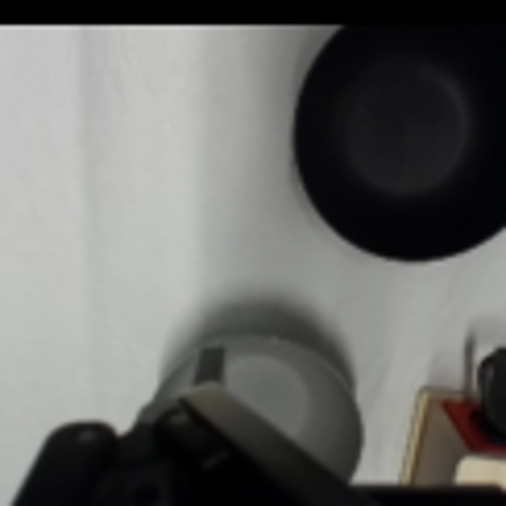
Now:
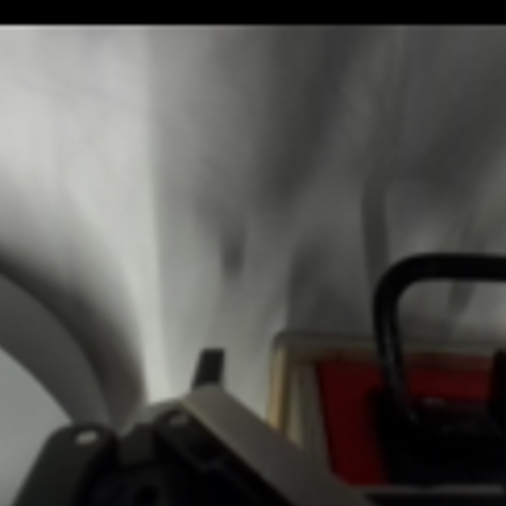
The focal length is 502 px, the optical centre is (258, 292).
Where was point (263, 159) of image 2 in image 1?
[424, 310]
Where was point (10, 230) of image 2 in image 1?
[308, 333]
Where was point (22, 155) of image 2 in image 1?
[322, 303]
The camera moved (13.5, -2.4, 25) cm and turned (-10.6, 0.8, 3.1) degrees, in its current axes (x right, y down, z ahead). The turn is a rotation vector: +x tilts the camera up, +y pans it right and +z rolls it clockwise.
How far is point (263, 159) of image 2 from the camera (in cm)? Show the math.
In image 1: (424, 310)
Lens distortion: small
Without the rotation = (424, 310) rotated by (10.6, -0.8, -3.1) degrees = (416, 208)
Shift in x = 416 - 263 = 153 px
Pixels from centre = 416 - 258 = 158 px
Depth = (focal length * move right - pixels from centre * move ahead) / shift = (502 * 13.5 - 158 * 25) / 153 = (6777 - 3950) / 153 = 2827 / 153 = 18.5 cm
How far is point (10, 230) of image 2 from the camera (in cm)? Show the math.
In image 1: (308, 333)
Lens distortion: small
Without the rotation = (308, 333) rotated by (10.6, -0.8, -3.1) degrees = (301, 237)
Shift in x = 301 - 10 = 291 px
Pixels from centre = 301 - 258 = 43 px
Depth = (focal length * move right - pixels from centre * move ahead) / shift = (502 * 13.5 - 43 * 25) / 291 = (6777 - 1075) / 291 = 5702 / 291 = 19.6 cm
